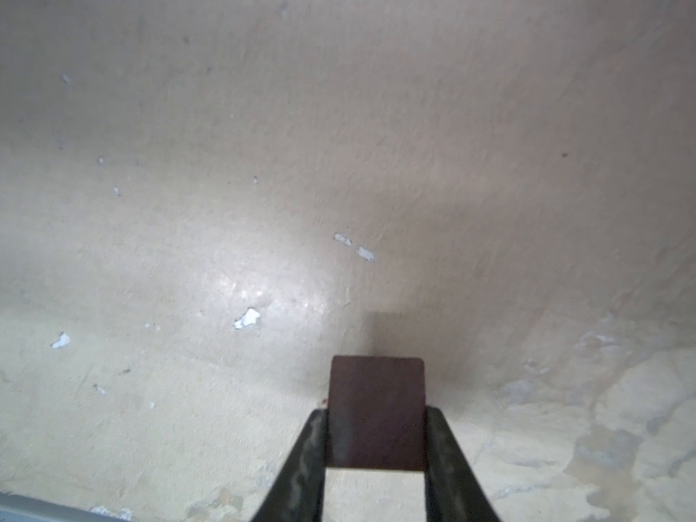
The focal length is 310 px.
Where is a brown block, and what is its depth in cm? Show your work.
Location: (377, 387)
Edge pixels: (328, 410), (424, 414)
Size in the image = sqrt((424 - 328)^2 + (414 - 410)^2) = 96 px
Physical size: about 2.9 cm
Distance = focal length * physical size / size in the image = 310 * 2.9 / 96 = 9.4 cm
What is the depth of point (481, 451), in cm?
12.4
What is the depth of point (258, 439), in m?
0.130
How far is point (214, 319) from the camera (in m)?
0.119
